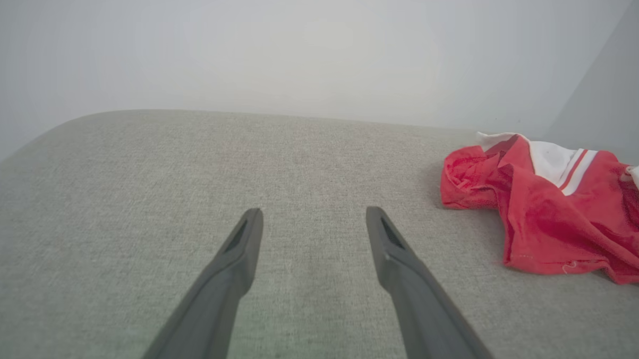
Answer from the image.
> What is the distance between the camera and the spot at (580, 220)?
~7 inches
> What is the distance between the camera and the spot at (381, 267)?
~3 inches
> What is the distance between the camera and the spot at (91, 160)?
~10 inches
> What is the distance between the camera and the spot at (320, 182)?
~9 inches
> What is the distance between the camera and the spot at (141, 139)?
~11 inches
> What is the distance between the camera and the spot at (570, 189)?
~9 inches
